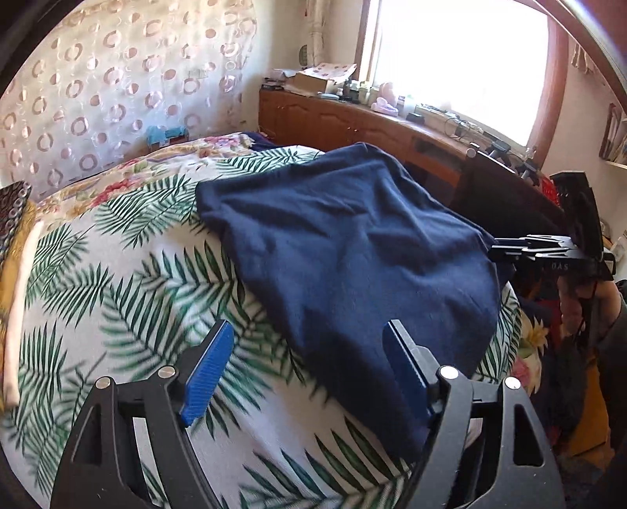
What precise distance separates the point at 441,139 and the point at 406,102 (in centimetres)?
45.2

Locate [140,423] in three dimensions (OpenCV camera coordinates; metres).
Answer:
(-0.111, 0.105, 0.105)

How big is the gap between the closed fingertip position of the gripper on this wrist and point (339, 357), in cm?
3.5

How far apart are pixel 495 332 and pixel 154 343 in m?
0.306

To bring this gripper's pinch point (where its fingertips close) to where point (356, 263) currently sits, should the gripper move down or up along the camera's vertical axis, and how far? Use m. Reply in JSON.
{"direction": "up", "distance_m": 0.035}

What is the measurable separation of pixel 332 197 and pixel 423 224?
108 mm

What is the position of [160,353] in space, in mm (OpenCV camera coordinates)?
(-106, 64, 142)

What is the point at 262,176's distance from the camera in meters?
0.277

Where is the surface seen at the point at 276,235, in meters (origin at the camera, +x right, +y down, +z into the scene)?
(-0.029, -0.028, 0.229)

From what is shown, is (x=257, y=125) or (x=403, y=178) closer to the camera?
(x=403, y=178)

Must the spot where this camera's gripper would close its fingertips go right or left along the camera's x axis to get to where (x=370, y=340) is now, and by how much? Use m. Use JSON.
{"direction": "right", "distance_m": 0.040}

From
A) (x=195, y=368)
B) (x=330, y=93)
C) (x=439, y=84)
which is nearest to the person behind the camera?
(x=195, y=368)

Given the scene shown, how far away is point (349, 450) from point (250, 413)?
2.60 inches

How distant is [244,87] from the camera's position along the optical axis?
161.5 centimetres

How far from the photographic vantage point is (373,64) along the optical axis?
1327 mm

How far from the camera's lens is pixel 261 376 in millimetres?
144

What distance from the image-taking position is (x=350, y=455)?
112mm

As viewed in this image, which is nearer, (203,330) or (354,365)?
(354,365)

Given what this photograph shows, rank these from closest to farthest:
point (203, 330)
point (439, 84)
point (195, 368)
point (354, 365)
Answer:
1. point (195, 368)
2. point (354, 365)
3. point (203, 330)
4. point (439, 84)

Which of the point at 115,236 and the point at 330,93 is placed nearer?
the point at 115,236

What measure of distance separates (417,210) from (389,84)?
148.2 centimetres

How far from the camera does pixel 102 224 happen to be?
0.228m

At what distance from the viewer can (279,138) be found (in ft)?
6.081

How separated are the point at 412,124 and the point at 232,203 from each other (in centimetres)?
131.4

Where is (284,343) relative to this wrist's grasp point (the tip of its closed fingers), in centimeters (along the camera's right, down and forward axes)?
(-1.6, 2.1, 3.3)

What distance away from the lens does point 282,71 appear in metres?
1.511

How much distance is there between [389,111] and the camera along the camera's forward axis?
1195 millimetres
